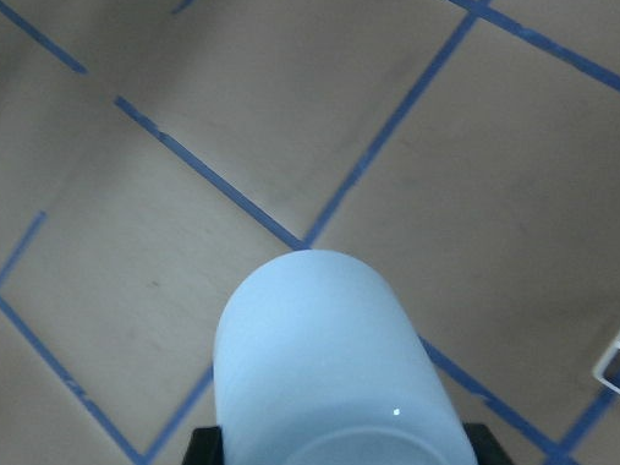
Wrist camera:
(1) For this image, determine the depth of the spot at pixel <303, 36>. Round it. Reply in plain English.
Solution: The spot at pixel <303, 36> lies at roughly 51 centimeters from the camera.
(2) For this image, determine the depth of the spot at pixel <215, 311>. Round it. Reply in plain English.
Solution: The spot at pixel <215, 311> lies at roughly 49 centimeters from the camera.
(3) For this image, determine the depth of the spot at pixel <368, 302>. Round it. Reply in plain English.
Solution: The spot at pixel <368, 302> lies at roughly 16 centimeters from the camera.
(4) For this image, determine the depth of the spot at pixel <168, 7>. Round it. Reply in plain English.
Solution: The spot at pixel <168, 7> lies at roughly 56 centimeters from the camera.
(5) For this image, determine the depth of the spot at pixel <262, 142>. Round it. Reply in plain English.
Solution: The spot at pixel <262, 142> lies at roughly 51 centimeters from the camera.
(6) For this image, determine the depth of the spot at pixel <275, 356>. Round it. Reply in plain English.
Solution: The spot at pixel <275, 356> lies at roughly 14 centimeters from the camera.
